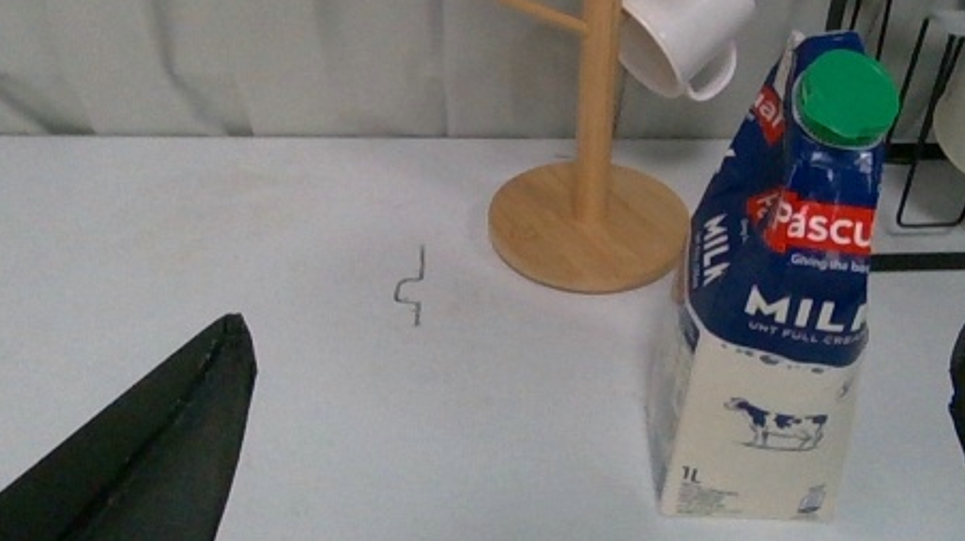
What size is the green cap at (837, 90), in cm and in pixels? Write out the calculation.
Physical size ≈ 3.2 cm
Edges: (812, 65), (883, 136)
Size in pixels = √((883 − 812)² + (136 − 65)²) = 100 px
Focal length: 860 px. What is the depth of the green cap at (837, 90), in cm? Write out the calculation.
Distance from the camera = focal length × physical size / size in pixels = 860 × 3.2 / 100 = 27.5 cm
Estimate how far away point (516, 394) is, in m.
0.430
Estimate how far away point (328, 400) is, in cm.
42.6
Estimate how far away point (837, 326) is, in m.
0.294
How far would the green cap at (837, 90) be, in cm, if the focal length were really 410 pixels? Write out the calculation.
Distance from the camera = focal length × physical size / size in pixels = 410 × 3.2 / 100 = 13.1 cm
